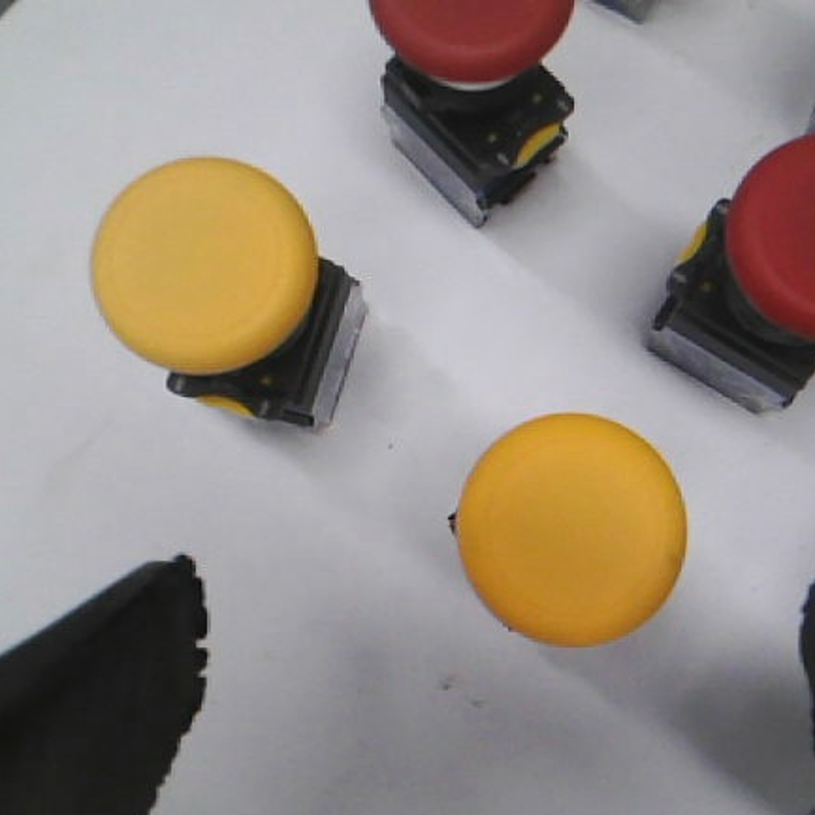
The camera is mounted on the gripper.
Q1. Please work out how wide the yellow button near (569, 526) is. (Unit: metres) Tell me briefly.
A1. I'd say 0.038 m.

